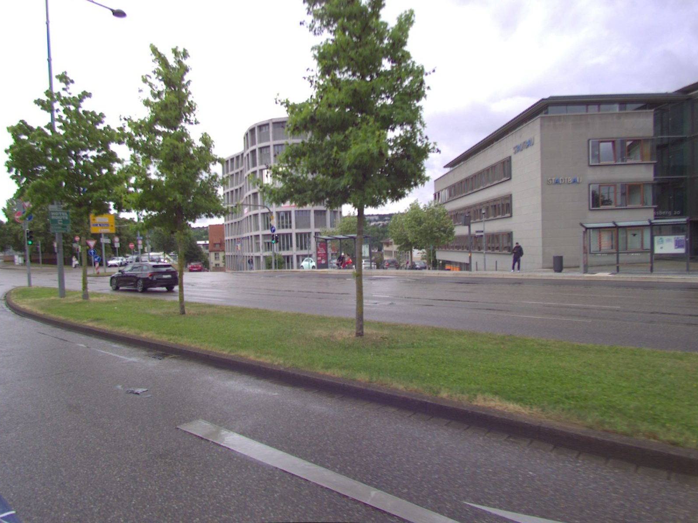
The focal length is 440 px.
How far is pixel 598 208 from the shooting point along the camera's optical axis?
111 feet

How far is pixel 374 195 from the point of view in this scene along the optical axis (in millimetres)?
6792

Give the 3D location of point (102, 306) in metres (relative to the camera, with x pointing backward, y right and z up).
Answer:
(-14.02, -8.28, -1.47)

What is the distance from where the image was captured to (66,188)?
49.5 feet

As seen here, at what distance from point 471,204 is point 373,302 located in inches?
1446

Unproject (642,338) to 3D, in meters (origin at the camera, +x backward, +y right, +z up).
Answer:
(-8.91, 5.66, -1.46)

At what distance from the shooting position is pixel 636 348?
23.4 ft

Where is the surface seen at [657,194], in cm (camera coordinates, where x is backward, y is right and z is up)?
(-3420, 2279, 483)

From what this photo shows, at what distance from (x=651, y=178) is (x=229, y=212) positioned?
34.5 metres

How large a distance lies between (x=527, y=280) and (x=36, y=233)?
210 ft

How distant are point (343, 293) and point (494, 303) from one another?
6.81 m

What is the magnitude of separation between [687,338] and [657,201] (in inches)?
1197

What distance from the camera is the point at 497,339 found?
25.9 feet

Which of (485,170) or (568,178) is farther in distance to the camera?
(485,170)

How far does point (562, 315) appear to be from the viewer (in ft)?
39.4

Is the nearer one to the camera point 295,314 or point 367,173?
point 367,173

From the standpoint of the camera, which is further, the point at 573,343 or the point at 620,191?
the point at 620,191

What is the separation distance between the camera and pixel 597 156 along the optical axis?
3376cm

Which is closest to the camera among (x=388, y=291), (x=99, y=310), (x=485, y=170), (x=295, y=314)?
(x=295, y=314)

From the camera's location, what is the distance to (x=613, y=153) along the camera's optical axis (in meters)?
33.8

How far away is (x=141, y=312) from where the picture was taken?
39.5ft

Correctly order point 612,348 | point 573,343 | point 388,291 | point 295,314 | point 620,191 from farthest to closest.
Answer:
1. point 620,191
2. point 388,291
3. point 295,314
4. point 573,343
5. point 612,348

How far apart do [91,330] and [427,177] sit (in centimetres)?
760
